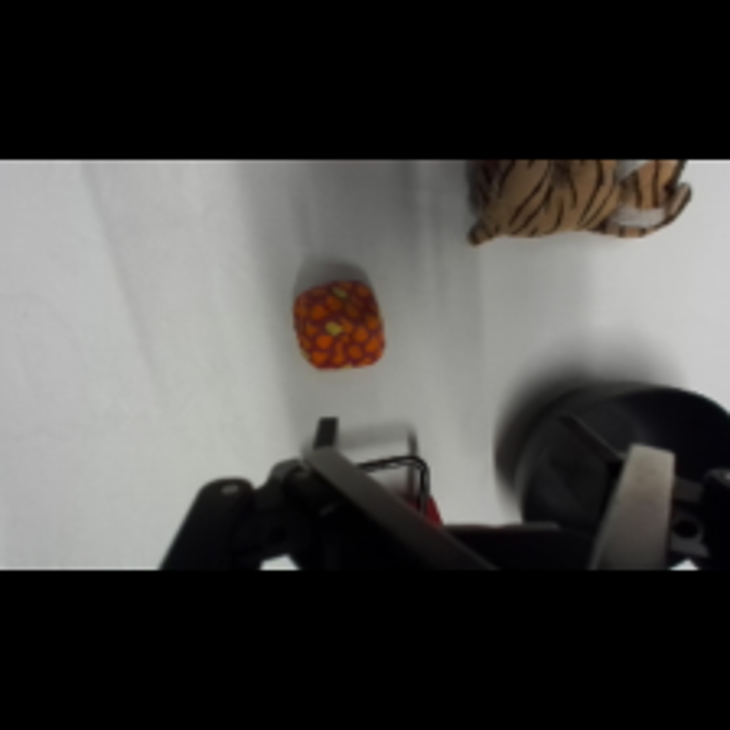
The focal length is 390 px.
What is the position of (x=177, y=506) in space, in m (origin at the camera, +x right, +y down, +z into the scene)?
(-0.169, 0.123, 0.352)

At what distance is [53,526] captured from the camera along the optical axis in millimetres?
350

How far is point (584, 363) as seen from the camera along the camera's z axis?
33.5cm

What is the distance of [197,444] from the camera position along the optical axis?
0.335 m

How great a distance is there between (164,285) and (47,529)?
0.826ft

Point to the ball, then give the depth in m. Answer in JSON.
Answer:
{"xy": [340, 324], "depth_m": 0.258}

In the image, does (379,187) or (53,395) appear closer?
(379,187)

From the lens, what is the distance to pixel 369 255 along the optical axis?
298 mm

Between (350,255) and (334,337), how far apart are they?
73 millimetres

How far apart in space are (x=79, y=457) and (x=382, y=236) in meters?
0.310

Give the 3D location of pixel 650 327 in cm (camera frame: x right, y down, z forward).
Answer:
(23.7, -3.6, 32.9)

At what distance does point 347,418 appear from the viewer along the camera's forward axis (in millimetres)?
336

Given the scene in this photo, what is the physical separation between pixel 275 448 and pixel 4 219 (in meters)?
0.254

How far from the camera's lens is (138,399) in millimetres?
320

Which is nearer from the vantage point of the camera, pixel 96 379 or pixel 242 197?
pixel 242 197

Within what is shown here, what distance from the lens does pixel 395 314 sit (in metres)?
0.313

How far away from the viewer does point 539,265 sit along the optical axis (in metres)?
0.308
